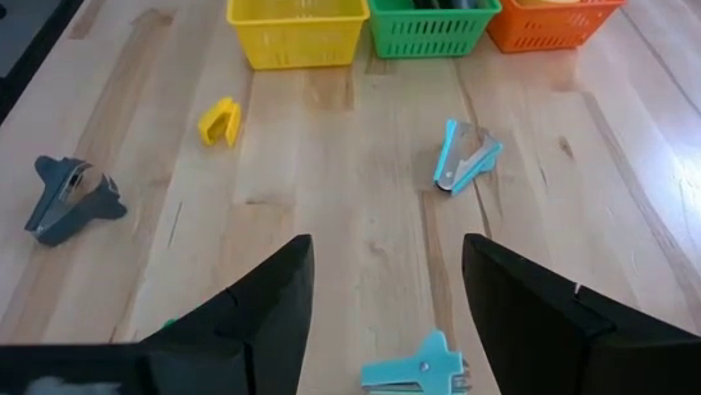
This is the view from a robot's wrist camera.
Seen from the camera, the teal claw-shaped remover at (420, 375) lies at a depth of 20 cm.
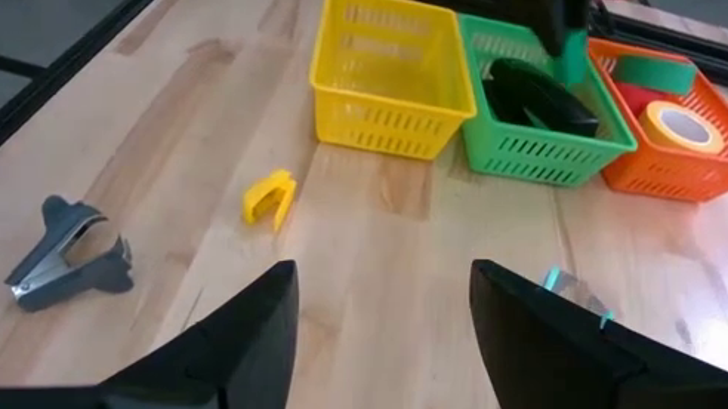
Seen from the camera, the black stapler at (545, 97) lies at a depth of 38 cm.
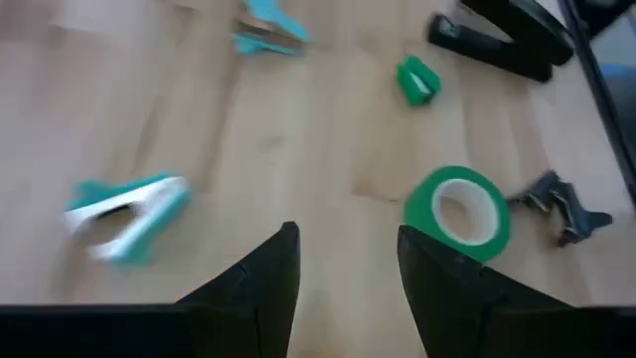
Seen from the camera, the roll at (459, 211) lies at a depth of 26 cm.
